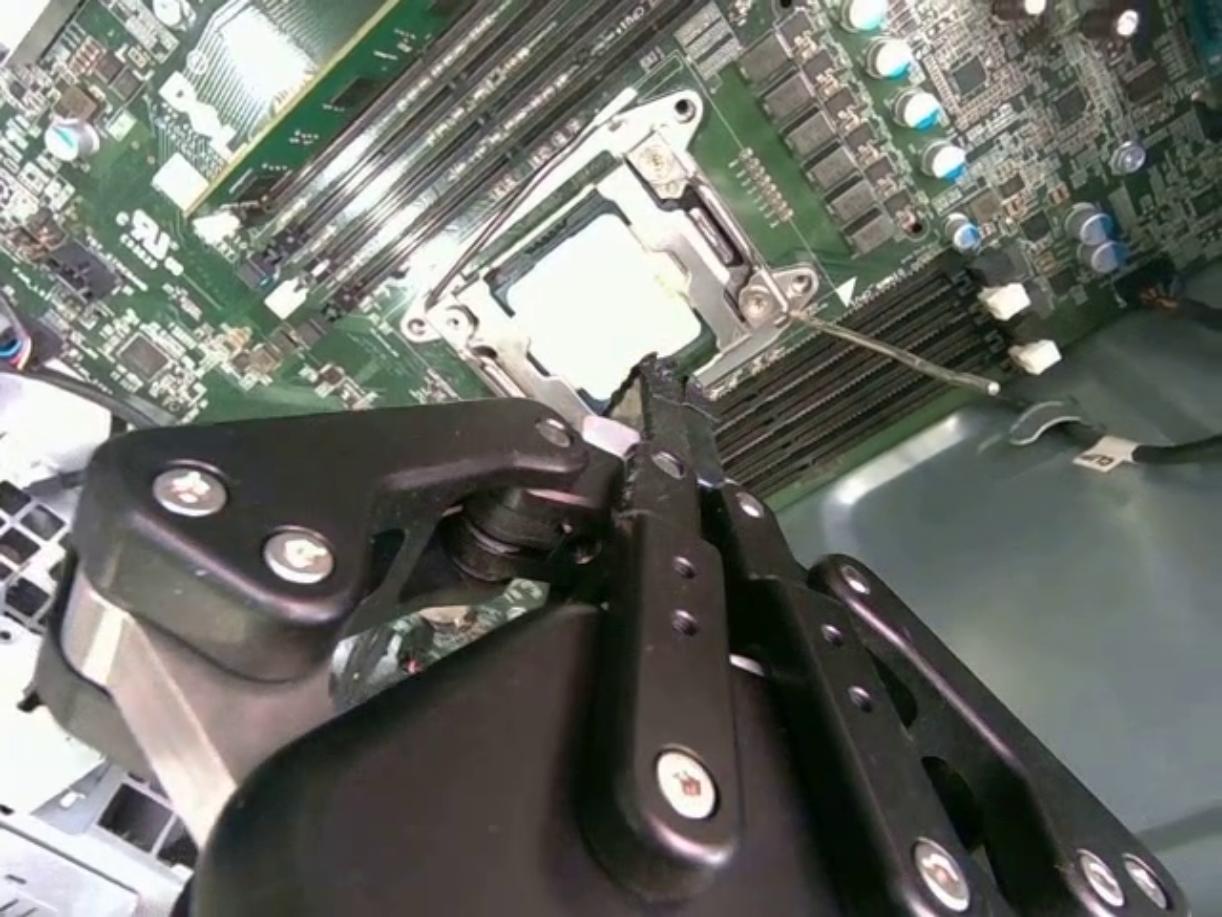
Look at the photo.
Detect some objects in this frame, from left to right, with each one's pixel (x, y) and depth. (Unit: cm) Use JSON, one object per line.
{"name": "black cable", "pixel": [125, 411], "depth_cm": 23.1}
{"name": "green computer motherboard", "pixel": [210, 209], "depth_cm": 17.5}
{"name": "black cable", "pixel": [1087, 436], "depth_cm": 19.4}
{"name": "black cable", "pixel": [1190, 308], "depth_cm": 18.5}
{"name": "black cable", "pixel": [1209, 449], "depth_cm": 16.7}

